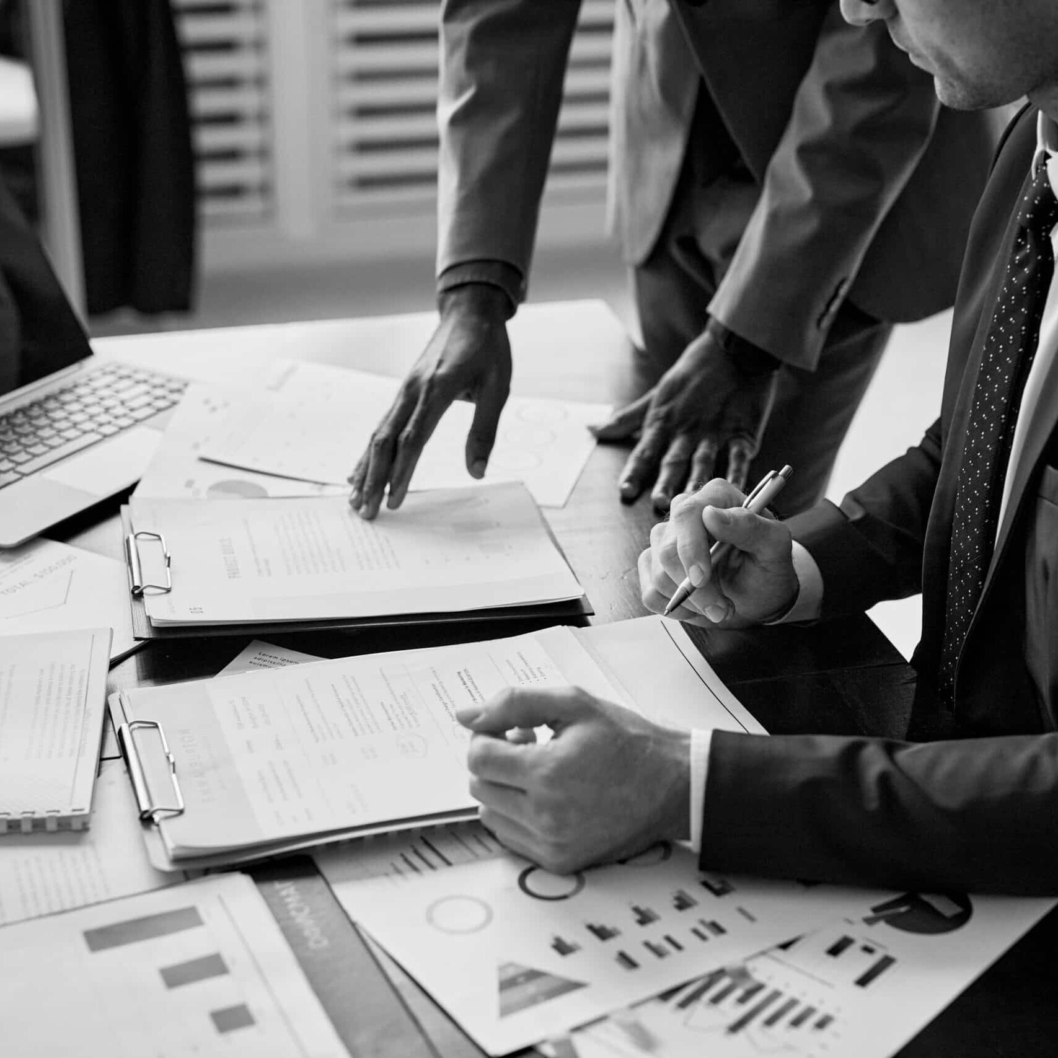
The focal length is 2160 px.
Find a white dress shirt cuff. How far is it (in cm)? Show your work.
Location: (698, 783)
Edges: (695, 854), (701, 730)
Size in pixels = √((701 - 695)² + (854 - 730)²) = 124 px
True size ≈ 7.0 cm
Depth = focal length × true size / size in pixels = 2160 × 7.0 / 124 = 121.9 cm
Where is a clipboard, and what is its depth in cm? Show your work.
Location: (260, 628)
Edges: (130, 587), (584, 622)
Size in pixels = √((584 - 130)² + (622 - 587)²) = 455 px
True size ≈ 30.0 cm
Depth = focal length × true size / size in pixels = 2160 × 30.0 / 455 = 142.4 cm
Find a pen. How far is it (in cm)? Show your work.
Location: (722, 546)
Edges: (664, 616), (788, 463)
Size in pixels = √((788 - 664)² + (616 - 463)²) = 197 px
True size ≈ 13.0 cm
Depth = focal length × true size / size in pixels = 2160 × 13.0 / 197 = 142.5 cm
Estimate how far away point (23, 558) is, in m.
1.496
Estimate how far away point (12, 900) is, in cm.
116.2
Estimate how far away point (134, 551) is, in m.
1.463
